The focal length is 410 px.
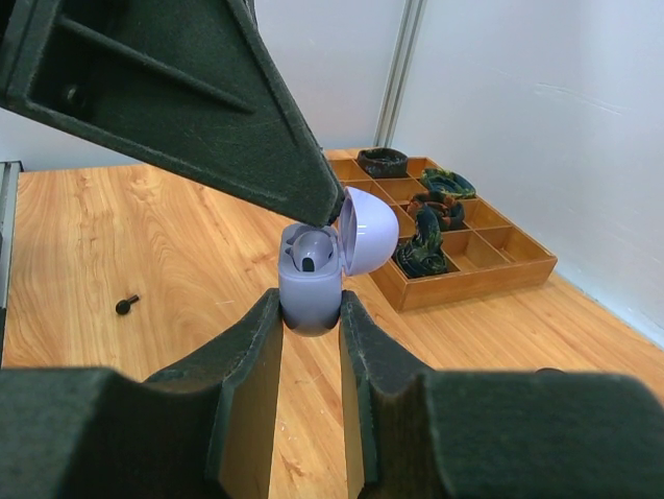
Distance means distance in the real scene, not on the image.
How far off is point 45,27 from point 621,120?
2.169 ft

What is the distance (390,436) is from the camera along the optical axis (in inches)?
2.02

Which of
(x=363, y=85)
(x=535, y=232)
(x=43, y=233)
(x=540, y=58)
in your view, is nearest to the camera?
(x=43, y=233)

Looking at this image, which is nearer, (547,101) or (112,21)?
(112,21)

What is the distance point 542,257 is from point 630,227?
4.69 inches

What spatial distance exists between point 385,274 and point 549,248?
33.3 cm

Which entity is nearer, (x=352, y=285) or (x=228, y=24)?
(x=228, y=24)

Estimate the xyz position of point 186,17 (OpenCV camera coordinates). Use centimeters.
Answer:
(-3.9, -6.1, 10.6)

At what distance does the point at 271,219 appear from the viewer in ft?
2.08

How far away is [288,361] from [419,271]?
193 millimetres

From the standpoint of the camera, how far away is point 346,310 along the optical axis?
12.1 centimetres

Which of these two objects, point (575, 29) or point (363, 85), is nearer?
point (575, 29)

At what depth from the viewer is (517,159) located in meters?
0.69

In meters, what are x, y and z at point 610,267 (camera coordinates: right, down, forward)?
(0.411, 0.027, 0.596)

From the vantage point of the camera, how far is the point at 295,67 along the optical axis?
0.80m

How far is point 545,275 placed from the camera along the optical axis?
59.4 cm

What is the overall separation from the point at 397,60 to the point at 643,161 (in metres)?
0.53

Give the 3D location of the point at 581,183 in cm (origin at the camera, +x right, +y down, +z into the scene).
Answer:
(37.7, -10.0, 61.0)

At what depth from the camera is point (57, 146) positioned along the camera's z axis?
669 millimetres

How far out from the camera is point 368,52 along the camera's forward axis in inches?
33.32

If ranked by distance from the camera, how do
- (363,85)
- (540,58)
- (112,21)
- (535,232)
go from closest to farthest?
1. (112,21)
2. (540,58)
3. (535,232)
4. (363,85)

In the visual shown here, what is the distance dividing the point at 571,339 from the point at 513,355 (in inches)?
3.93

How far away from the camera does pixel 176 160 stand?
107 millimetres
